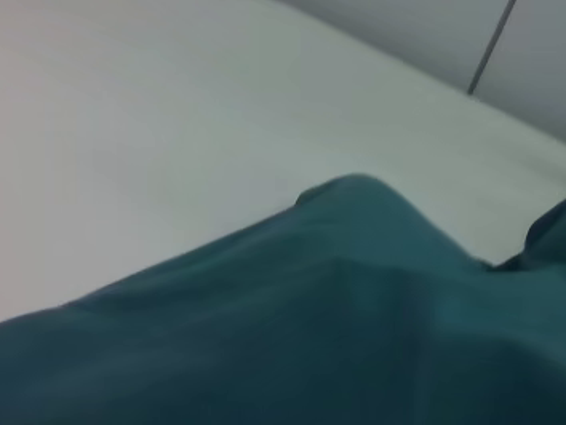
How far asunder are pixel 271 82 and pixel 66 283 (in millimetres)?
314

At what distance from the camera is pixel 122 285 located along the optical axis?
1.144 feet

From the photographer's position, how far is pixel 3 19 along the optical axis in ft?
1.849

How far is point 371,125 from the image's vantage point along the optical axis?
630 millimetres

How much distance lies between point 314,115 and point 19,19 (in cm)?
18.1

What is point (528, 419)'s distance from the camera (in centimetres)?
21.8

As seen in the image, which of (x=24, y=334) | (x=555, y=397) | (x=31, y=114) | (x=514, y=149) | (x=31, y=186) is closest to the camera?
(x=555, y=397)

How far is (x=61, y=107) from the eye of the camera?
19.03 inches

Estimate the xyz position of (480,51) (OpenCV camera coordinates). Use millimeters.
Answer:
(166, -135, 806)

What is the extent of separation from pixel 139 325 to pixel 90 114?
0.619ft

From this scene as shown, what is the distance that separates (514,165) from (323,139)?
0.162 m

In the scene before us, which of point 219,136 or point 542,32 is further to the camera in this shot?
point 542,32

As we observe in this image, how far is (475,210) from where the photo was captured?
55.7 cm

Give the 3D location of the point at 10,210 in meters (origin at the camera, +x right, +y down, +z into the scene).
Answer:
(-0.104, -0.001, 0.380)

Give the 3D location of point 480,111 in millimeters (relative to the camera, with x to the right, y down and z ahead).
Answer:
(155, -80, 753)

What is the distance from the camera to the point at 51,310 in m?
0.325

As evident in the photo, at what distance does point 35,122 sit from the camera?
458 mm

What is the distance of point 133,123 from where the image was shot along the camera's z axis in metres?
0.495

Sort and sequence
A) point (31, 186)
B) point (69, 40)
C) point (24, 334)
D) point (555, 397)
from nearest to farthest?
point (555, 397) < point (24, 334) < point (31, 186) < point (69, 40)

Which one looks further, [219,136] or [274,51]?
[274,51]

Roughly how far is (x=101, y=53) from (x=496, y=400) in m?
0.404

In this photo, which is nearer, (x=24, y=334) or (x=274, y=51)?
(x=24, y=334)

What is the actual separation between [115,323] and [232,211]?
129 mm
